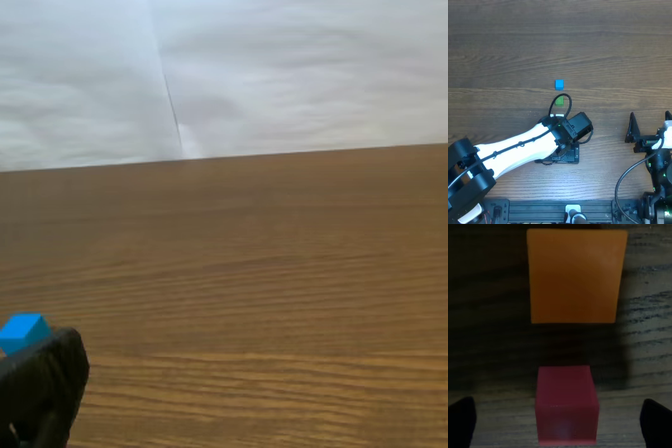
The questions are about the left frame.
How far in front of the tool tip does the blue cube near [21, 333] sit along the gripper's axis, ignoring sideways offset? Reply in plain English.
Around 172 millimeters forward.
Does aligning the hand with the blue cube near [21, 333] involve moving right?
No.
